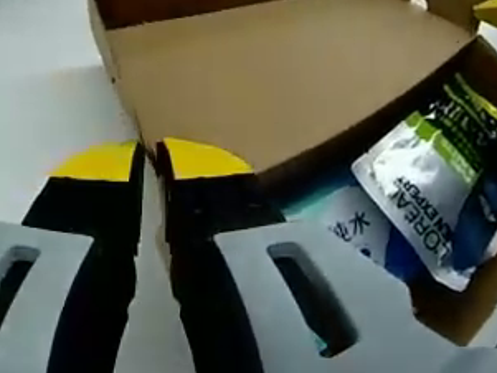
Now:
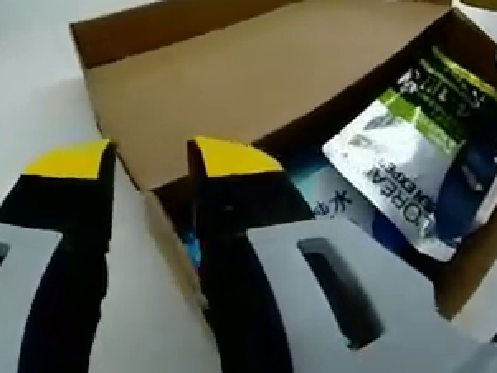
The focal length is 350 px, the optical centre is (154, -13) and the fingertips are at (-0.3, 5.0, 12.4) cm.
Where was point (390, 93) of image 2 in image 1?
[416, 115]
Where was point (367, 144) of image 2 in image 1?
[393, 165]
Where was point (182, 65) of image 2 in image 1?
[203, 41]
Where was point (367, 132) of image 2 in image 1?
[393, 153]
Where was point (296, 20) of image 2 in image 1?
[324, 13]
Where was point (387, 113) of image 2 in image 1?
[413, 135]
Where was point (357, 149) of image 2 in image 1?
[384, 170]
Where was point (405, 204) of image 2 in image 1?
[426, 231]
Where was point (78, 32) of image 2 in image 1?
out of view
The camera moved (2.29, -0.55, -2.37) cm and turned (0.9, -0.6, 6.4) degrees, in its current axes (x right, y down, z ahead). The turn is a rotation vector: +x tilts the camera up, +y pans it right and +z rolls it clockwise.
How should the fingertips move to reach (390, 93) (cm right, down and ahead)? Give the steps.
Match in image 1: (416, 115)
Lens distortion: too large to triangulate
Estimated depth ≈ 20.2 cm
Right of the camera ≈ 17.1 cm
Down from the camera ≈ 7.6 cm
From the fingertips = (right, down, depth) − fingertips = (17.1, 7.6, 20.2) − (-0.3, 5.0, 12.4) = (17.4, 2.6, 7.8) cm
Would closing now pinch that exact spot? no
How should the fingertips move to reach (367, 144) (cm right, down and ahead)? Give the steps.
Match in image 1: (393, 165)
Lens distortion: too large to triangulate
Estimated depth ≈ 17.3 cm
Right of the camera ≈ 13.4 cm
Down from the camera ≈ 9.8 cm
From the fingertips = (right, down, depth) − fingertips = (13.4, 9.8, 17.3) − (-0.3, 5.0, 12.4) = (13.7, 4.8, 4.9) cm
Would closing now pinch that exact spot? no
